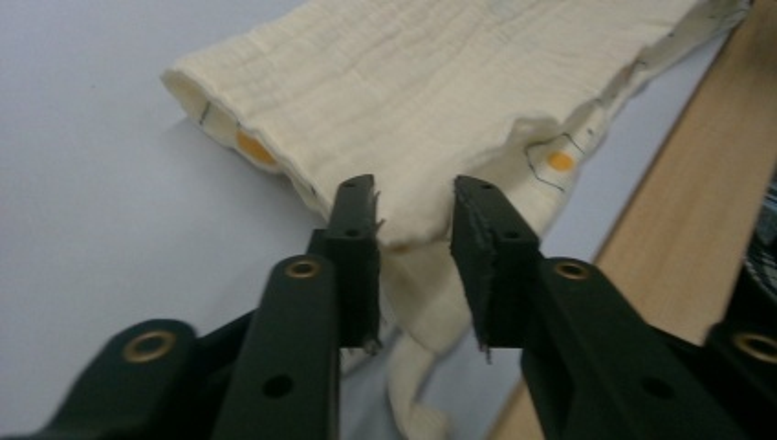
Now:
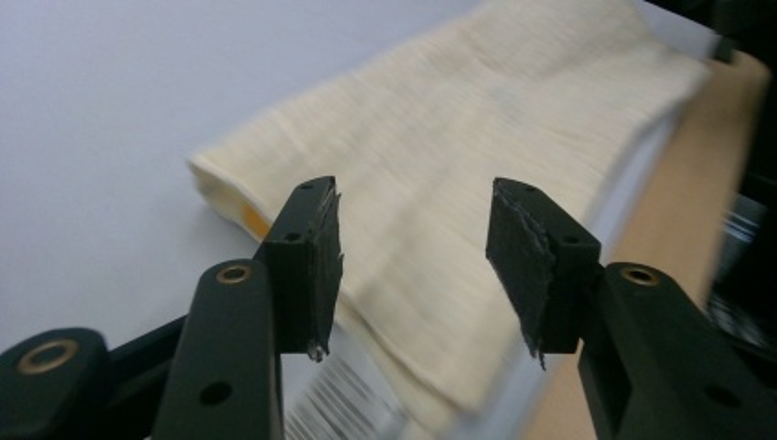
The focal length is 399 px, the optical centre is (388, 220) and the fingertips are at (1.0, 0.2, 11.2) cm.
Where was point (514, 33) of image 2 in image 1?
out of view
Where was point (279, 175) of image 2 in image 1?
[274, 99]
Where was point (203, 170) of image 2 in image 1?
[194, 88]
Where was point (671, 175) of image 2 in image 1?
[711, 110]
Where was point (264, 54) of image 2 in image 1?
out of view
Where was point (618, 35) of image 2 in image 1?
out of view
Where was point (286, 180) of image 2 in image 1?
[283, 104]
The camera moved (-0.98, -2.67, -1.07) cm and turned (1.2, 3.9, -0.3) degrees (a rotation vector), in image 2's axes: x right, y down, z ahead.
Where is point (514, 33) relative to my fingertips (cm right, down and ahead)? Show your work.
Same point in image 1: out of view, so can't triangulate
Depth ≈ 26.3 cm
Right of the camera = (x - centre x) × depth / focal length = (514 - 388) × 26.3 / 399 = 8.3 cm
Down from the camera = (y - centre y) × depth / focal length = (33 - 220) × 26.3 / 399 = -12.3 cm
From the fingertips = (right, down, depth) - fingertips = (8.3, -12.3, 26.3) - (1.0, 0.2, 11.2) = (7.3, -12.5, 15.1) cm
Between the fingers? no
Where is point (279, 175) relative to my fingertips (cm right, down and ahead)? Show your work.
Same point in image 1: (274, 99)
Lens distortion: small
Without the rotation = (274, 99) rotated by (-1.2, -3.9, 0.3) degrees = (245, 105)
Parallax in y = 105 - 175 = -70 px
Pixels from centre = 105 - 220 = -115 px
Depth = (focal length × move down - pixels from centre × move ahead) / parallax = (399 × (-2.67) - (-115) × (-1.07)) / (-70) = (-1065.33 - 123.05) / (-70) = -1188.38 / (-70) = 17.0 cm
Right of the camera = (x - centre x) × depth / focal length = (279 - 388) × 17.0 / 399 = -4.6 cm
Down from the camera = (y - centre y) × depth / focal length = (175 - 220) × 17.0 / 399 = -1.9 cm
From the fingertips = (right, down, depth) - fingertips = (-4.6, -1.9, 17.0) - (1.0, 0.2, 11.2) = (-5.6, -2.1, 5.8) cm
Between the fingers? no
